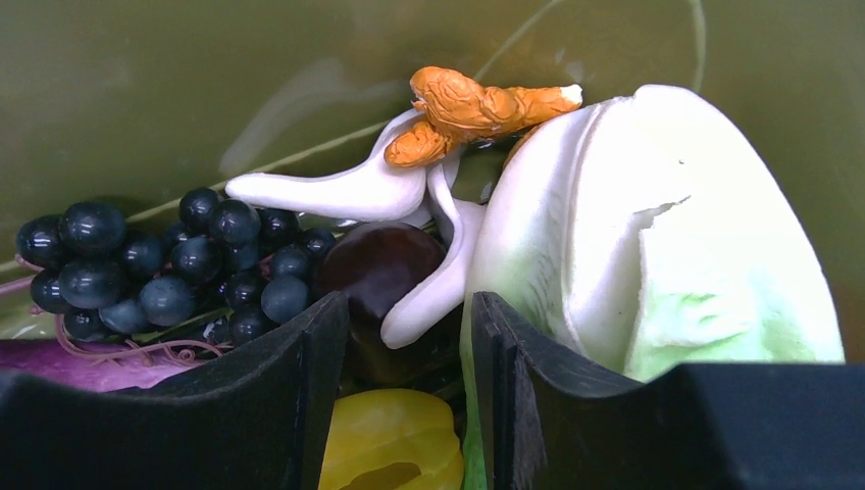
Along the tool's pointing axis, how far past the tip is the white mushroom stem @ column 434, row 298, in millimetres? 7 millimetres
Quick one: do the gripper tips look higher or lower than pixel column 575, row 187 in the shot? lower
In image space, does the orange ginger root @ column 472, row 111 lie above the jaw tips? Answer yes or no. yes
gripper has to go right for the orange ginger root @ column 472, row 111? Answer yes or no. yes
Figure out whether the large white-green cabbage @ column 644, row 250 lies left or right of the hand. right
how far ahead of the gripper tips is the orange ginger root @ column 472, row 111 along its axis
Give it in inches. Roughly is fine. 2 inches
